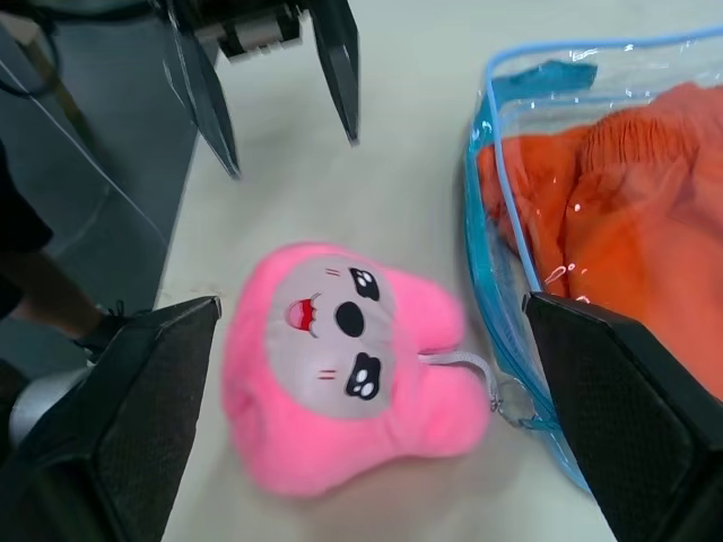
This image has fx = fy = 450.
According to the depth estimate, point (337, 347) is 13.6 cm from the camera.
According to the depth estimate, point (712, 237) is 17.5 cm from the camera.
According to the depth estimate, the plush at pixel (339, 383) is 13.2 cm from the camera.
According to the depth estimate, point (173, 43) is 17.2 cm from the camera.
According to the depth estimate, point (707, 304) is 16.2 cm from the camera.
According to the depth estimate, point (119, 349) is 7.0 cm from the camera.
